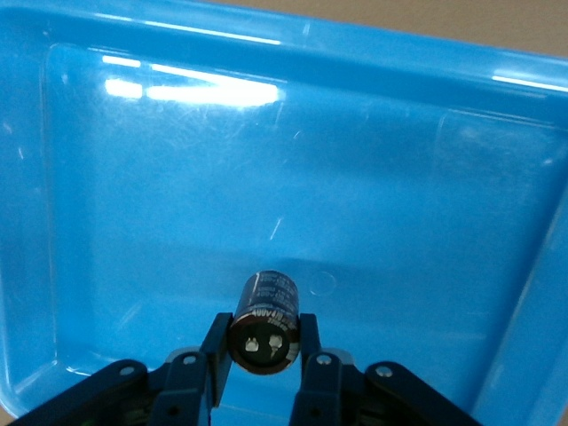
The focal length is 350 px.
**Question:** Is the capacitor near [264, 327] too wide for fingers limited to a 6 cm opening? Return a boolean.
**Answer:** False

**Question:** To get to the blue tray near [192, 146], what vertical direction in the photo does the capacitor near [264, 327] need to move in?
**Answer:** up

**Question:** Right or left? Which way must the blue tray near [192, 146] be moved for it to appear horizontally centred in the photo?
**Answer:** right

